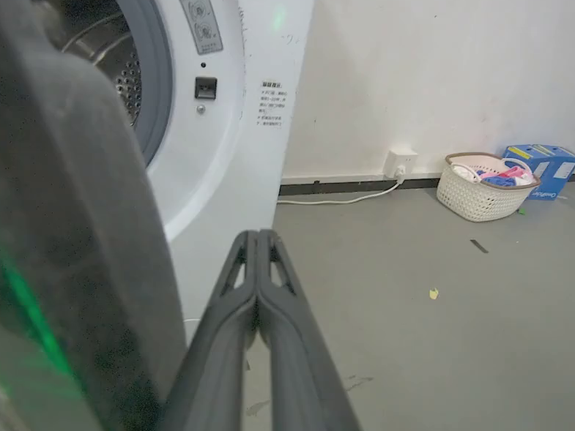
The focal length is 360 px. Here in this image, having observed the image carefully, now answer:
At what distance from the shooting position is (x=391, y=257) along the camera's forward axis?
99.3 centimetres

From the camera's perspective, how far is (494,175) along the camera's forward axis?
120.6 cm

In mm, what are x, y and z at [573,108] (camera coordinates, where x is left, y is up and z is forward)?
(-1092, 408, 1401)

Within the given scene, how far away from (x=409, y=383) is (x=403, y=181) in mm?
799

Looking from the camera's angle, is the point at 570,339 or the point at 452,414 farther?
the point at 570,339

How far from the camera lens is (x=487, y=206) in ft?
3.897

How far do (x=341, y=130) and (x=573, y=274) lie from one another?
0.828 m

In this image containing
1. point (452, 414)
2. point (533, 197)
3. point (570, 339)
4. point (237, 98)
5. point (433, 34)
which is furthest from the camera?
point (533, 197)

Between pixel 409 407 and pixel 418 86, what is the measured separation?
89.2 centimetres

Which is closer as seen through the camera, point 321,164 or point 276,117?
point 276,117

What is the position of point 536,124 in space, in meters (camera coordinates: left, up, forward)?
(-0.923, 0.339, 1.366)

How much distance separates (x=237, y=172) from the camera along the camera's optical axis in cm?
41.2

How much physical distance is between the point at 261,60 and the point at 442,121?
1024 millimetres

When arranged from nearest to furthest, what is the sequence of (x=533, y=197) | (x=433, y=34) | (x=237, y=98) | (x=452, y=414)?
(x=237, y=98), (x=452, y=414), (x=433, y=34), (x=533, y=197)

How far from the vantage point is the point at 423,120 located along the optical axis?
118.4 centimetres

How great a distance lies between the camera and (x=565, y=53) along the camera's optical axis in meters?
1.231

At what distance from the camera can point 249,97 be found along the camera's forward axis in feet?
1.220

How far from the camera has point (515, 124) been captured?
1330mm

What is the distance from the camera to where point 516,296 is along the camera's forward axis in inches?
37.50

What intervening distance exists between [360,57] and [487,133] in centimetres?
62.1

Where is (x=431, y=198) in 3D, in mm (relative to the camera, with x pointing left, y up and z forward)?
(-524, 59, 1326)

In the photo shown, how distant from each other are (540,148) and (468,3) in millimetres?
679

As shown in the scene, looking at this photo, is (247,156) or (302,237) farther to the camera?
(302,237)
